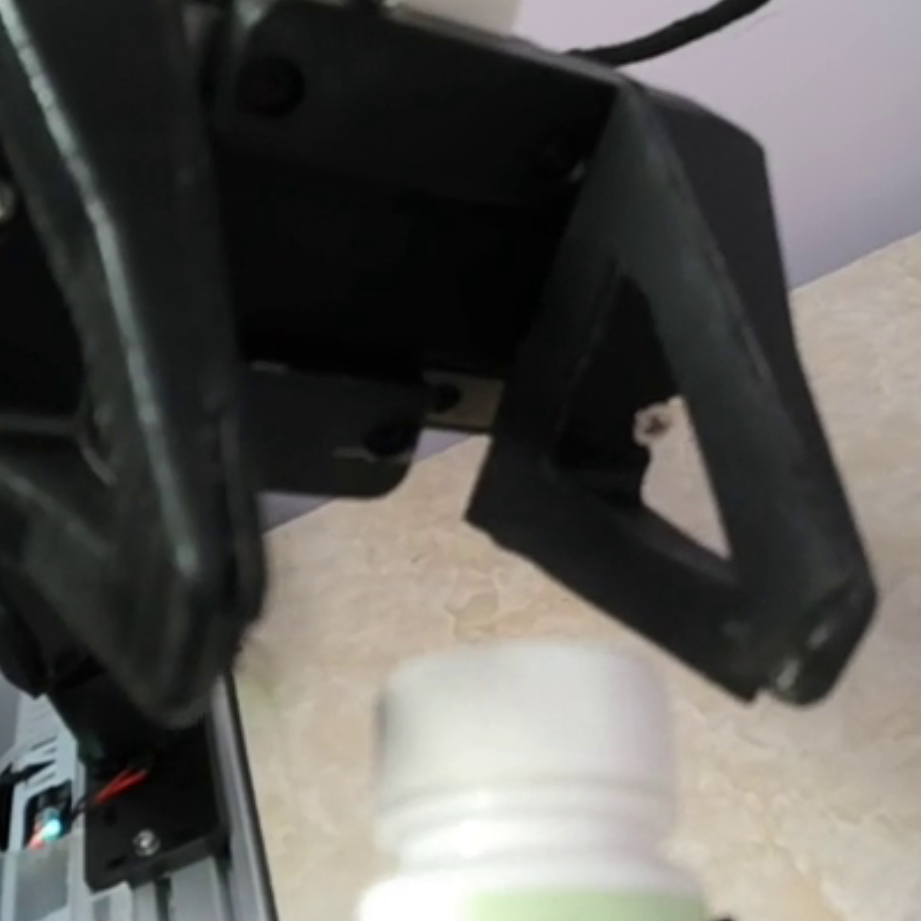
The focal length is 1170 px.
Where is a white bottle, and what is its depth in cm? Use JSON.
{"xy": [526, 777], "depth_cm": 8.2}
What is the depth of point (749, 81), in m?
0.808
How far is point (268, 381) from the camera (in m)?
0.153
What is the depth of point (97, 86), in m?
0.102
